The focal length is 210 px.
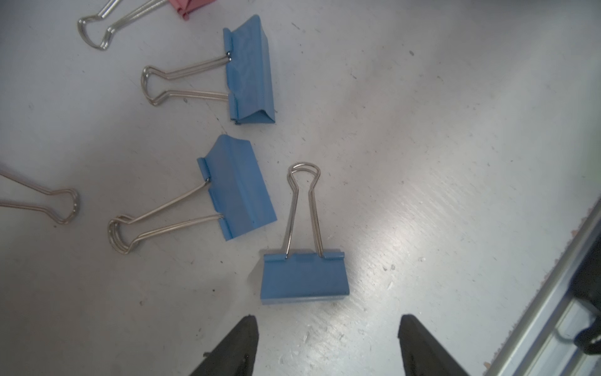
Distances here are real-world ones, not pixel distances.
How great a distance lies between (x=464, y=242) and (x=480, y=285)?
1.18 inches

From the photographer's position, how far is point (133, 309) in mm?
128

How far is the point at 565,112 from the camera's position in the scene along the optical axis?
0.148m

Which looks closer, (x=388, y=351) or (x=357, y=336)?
(x=388, y=351)

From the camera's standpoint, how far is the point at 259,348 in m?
0.133

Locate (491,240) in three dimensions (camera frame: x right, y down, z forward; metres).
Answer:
(0.118, 0.024, 0.145)

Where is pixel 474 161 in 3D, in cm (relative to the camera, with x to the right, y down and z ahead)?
(10.6, -2.6, 14.4)

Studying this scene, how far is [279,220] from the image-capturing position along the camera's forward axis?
0.441 feet

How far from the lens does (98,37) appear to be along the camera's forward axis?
129mm

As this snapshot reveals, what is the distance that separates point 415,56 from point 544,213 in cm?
13.6

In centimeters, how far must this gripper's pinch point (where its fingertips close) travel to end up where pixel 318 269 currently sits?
3.5

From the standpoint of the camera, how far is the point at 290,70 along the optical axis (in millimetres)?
135

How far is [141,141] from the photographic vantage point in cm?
13.0

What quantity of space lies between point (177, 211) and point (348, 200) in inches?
4.27

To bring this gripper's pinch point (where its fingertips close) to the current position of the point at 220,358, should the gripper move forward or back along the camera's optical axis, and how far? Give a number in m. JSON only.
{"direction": "back", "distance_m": 0.030}

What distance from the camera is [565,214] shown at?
149 millimetres

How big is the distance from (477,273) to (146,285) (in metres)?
0.215

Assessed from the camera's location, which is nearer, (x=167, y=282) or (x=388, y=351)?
(x=388, y=351)

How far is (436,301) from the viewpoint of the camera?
142 millimetres

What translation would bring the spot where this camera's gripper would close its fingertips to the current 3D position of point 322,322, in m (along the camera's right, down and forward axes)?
(0.002, 0.022, 0.041)

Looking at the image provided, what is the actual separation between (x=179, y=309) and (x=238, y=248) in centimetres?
5.0

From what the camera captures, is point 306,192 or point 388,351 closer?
point 388,351

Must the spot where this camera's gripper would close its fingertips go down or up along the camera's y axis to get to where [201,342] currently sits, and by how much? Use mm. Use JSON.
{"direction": "down", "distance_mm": 31}

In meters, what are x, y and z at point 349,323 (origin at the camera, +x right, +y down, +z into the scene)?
(0.019, 0.074, 0.137)

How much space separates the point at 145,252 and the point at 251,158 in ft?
0.282
